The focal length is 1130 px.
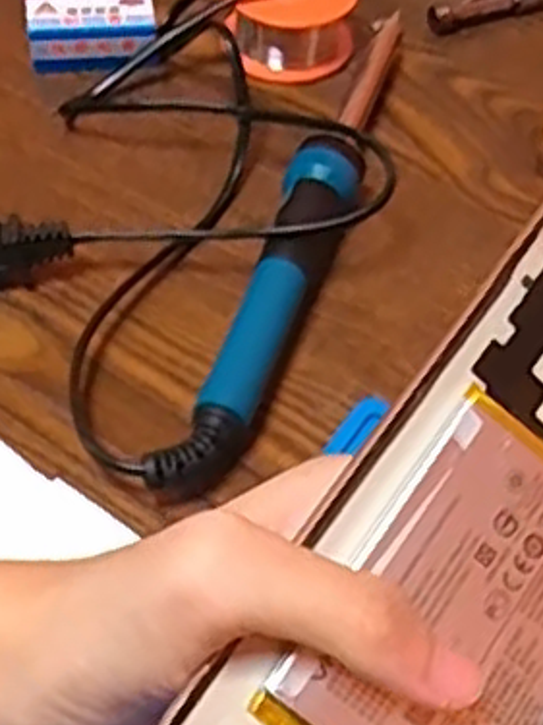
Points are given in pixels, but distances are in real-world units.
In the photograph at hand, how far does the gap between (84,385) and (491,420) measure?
15.6 cm

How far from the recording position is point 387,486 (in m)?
0.237

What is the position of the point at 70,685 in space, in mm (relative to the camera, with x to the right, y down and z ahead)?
(-39, 62, 221)

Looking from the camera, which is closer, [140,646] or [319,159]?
[140,646]

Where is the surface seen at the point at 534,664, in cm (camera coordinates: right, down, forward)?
(5.5, 6.3, 23.3)

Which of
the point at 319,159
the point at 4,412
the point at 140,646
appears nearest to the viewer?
the point at 140,646

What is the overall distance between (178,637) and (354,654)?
0.106 ft

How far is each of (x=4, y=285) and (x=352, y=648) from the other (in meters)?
0.219

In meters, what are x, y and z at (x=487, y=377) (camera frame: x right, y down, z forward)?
(0.048, 0.003, 0.246)

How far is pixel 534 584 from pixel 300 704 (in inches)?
2.19

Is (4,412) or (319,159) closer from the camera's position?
(4,412)

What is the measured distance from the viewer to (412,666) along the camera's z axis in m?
0.210

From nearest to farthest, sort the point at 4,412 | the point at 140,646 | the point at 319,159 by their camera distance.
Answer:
the point at 140,646 < the point at 4,412 < the point at 319,159

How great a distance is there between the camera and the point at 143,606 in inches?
8.28

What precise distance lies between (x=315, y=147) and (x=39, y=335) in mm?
115

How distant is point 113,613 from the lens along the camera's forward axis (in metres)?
0.215

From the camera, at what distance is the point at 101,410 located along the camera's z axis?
13.72 inches

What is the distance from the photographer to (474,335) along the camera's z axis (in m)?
0.246

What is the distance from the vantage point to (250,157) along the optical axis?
1.387 feet

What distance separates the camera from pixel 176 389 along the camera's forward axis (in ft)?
1.189

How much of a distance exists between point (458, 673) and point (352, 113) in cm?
26.3

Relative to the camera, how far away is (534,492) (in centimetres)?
23.9
